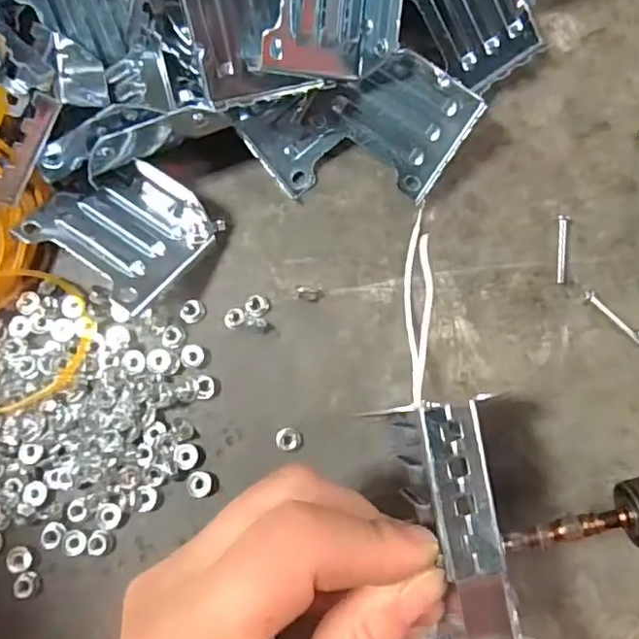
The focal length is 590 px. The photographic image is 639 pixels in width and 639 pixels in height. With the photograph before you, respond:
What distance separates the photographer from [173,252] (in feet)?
0.731

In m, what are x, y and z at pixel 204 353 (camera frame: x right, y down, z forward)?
(-0.044, 0.012, 0.228)

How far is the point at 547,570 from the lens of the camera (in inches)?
8.41

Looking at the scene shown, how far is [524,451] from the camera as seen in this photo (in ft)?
0.716

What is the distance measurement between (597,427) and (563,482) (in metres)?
0.024

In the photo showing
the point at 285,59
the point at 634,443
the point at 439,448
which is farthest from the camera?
the point at 634,443

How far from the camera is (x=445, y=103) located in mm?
217

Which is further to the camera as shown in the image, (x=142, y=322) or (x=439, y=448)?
(x=142, y=322)

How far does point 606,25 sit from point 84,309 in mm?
247

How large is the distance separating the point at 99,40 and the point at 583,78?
0.201 metres

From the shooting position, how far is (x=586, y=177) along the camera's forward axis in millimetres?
231

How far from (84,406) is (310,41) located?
0.500ft

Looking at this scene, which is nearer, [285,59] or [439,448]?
[439,448]

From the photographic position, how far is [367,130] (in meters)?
0.227

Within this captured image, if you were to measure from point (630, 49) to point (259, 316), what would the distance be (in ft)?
0.631

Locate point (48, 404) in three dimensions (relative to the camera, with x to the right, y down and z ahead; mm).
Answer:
(-99, 30, 221)

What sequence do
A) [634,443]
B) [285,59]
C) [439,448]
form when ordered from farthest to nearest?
1. [634,443]
2. [285,59]
3. [439,448]

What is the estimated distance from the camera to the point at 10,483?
225 mm

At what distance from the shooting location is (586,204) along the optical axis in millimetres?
230

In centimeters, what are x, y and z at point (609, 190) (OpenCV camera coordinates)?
(11.8, -5.2, 23.0)

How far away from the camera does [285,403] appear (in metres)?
0.228

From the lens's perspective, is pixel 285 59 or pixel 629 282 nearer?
pixel 285 59

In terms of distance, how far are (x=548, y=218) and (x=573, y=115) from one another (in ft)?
0.152
